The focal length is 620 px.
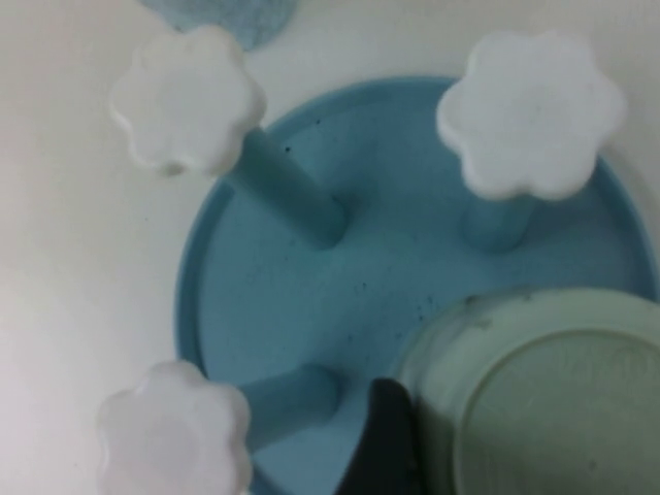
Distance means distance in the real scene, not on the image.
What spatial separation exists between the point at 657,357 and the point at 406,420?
0.171 ft

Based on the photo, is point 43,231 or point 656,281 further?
point 43,231

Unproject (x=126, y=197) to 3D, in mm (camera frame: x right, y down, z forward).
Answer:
(-95, -30, 295)

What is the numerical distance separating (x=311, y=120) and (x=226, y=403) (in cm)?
17.5

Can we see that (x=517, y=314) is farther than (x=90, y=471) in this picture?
No

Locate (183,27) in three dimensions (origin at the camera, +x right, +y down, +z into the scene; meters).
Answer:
(-0.058, -0.093, 0.251)

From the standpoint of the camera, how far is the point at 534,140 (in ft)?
0.406

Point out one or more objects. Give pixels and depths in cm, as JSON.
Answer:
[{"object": "stand", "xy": [310, 308], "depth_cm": 26.4}, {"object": "cup", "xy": [547, 403], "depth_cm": 11.6}]

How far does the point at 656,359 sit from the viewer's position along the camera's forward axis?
11.7 centimetres

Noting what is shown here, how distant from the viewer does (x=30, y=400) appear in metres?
0.290

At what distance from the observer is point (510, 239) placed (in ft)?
0.791

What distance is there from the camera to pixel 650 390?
0.380 feet

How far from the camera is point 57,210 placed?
300mm

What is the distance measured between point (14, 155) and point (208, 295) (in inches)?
4.96

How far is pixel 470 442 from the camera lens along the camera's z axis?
0.114m

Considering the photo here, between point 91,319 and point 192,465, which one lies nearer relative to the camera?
point 192,465

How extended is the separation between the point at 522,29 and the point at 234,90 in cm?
19.0

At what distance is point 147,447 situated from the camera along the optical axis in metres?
0.122
